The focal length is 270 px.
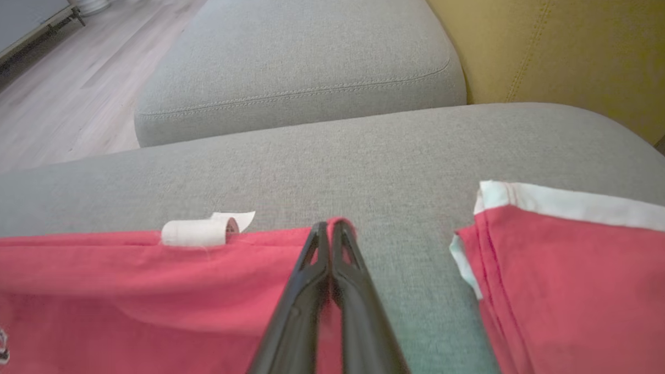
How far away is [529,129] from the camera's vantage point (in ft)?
0.817

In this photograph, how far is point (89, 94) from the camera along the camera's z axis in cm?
129.7

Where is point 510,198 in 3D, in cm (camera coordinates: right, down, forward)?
(8.8, 0.6, 13.5)

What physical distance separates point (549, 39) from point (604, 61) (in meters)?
0.073

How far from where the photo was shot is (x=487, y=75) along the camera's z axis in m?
0.392

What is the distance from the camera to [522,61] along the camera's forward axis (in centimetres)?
34.0

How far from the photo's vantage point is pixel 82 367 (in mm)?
131

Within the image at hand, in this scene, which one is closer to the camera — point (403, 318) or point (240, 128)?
point (403, 318)

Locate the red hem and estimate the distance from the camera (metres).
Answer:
[140,263], 0.138 metres

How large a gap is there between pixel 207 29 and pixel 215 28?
0.79 inches

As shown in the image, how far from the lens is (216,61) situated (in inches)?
17.41

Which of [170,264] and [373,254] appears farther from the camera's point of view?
[373,254]

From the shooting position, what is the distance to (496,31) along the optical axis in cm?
35.7

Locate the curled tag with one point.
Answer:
[194, 231]

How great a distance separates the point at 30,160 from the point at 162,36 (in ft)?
3.391

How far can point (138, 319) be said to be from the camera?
134 mm

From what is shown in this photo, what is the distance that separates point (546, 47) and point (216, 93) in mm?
429

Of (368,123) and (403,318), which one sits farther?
(368,123)

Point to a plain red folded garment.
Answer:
(574, 275)

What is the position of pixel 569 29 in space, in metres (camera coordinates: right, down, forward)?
(0.255, -0.170, 0.296)
